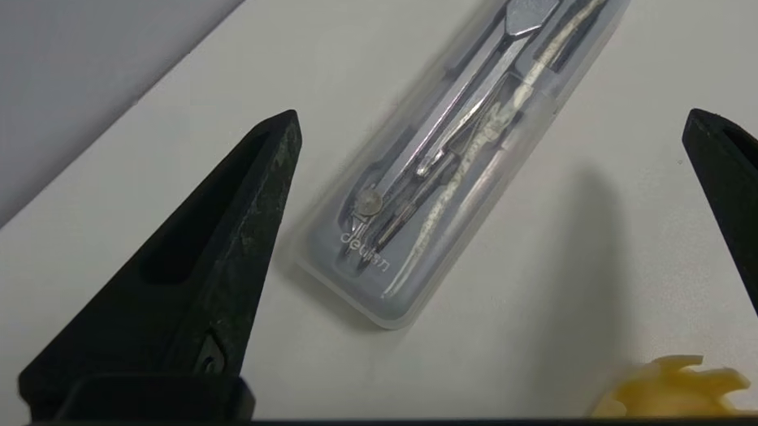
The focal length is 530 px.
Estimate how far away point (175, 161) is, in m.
0.17
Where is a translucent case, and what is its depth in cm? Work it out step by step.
Location: (462, 139)
Edges: (412, 87), (522, 163)
Size in the image = sqrt((522 - 412)^2 + (163 - 87)^2) = 134 px
Physical size ≈ 4.2 cm
Depth = focal length * physical size / size in the image = 530 * 4.2 / 134 = 16.6 cm
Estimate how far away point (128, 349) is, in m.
0.06
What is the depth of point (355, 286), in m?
0.14
